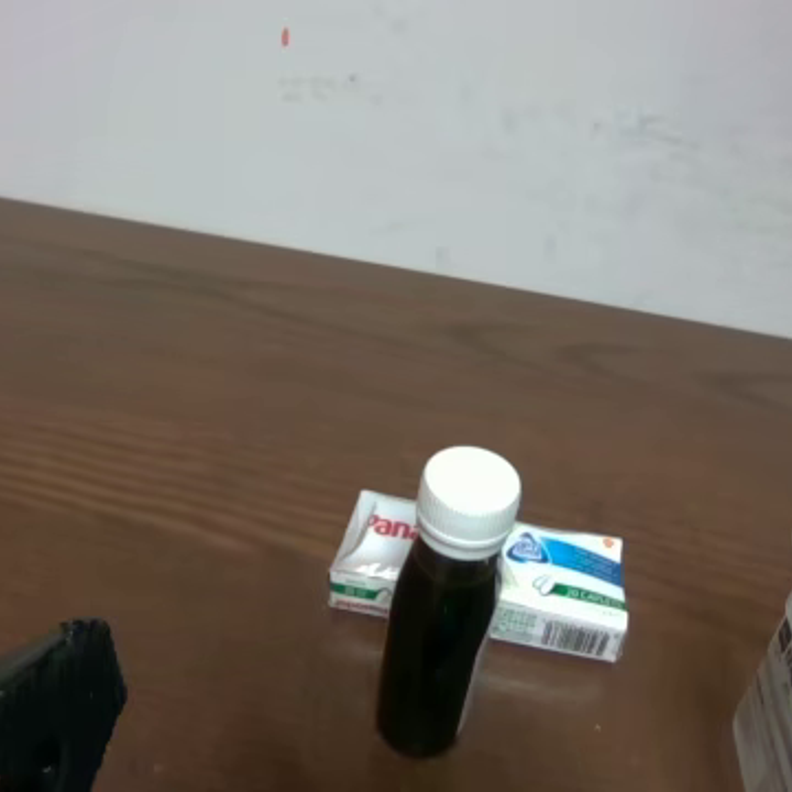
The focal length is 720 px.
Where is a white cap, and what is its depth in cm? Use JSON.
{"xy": [467, 498], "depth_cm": 20.5}
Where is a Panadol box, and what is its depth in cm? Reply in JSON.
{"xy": [559, 612], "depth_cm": 28.0}
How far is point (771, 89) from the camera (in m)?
0.514
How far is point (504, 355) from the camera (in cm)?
51.4
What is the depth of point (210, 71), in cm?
56.3
